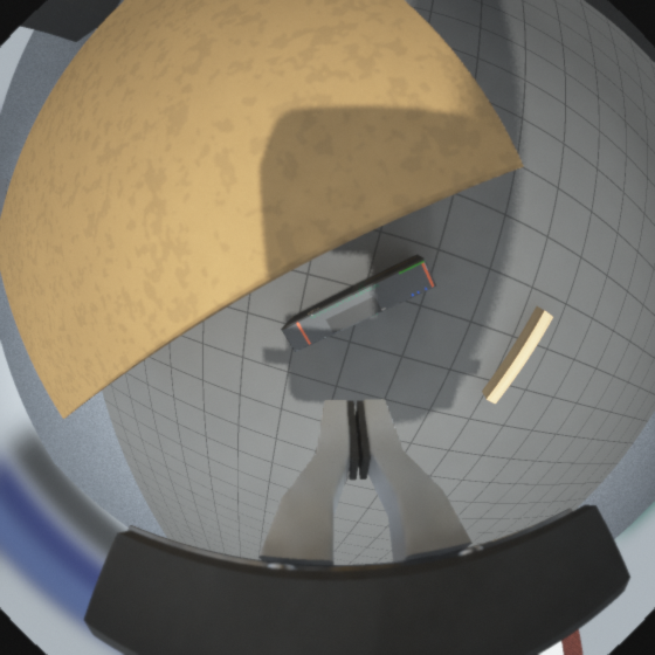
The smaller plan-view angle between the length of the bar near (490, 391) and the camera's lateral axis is 67 degrees.
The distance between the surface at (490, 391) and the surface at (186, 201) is 16.8cm.
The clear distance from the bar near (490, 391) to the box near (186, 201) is 8.4cm.
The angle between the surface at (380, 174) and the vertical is 90 degrees.
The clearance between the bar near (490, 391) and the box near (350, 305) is 6.8cm.
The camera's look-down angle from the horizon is 68 degrees.
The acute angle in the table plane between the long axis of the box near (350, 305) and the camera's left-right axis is 29 degrees.
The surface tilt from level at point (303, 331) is 0 degrees.
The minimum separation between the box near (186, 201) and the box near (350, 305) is 2.0cm.
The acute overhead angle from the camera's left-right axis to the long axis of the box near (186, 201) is 27 degrees.
